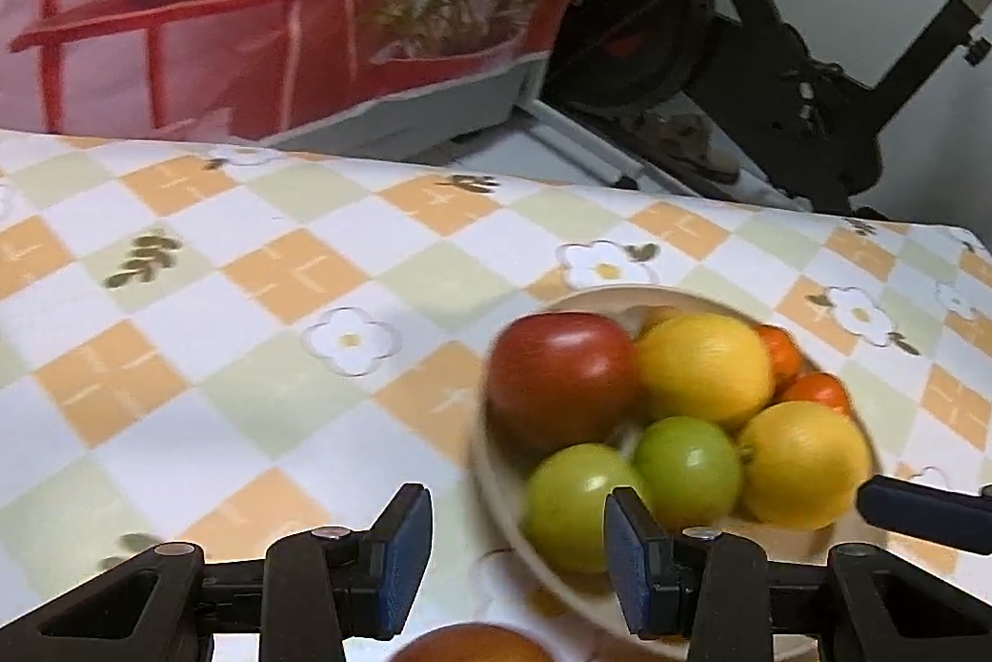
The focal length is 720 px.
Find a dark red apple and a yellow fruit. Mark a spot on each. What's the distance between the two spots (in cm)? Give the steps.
Dark red apple: pixel (564, 380), depth ≈ 26.6 cm
Yellow fruit: pixel (807, 462), depth ≈ 27.1 cm
Difference in the image plane ≈ 10.7 cm
Depth difference = 27.1 - 26.6 = 0.5 cm
Distance = √(difference in the image plane² + depth difference²) = √(10.7² + 0.5²) = 10.7 cm
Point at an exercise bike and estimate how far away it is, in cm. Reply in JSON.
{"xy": [643, 35], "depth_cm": 126.4}
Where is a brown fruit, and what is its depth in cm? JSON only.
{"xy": [463, 659], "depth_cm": 18.8}
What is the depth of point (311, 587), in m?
0.088
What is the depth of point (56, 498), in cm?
23.8
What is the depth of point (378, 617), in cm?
10.2
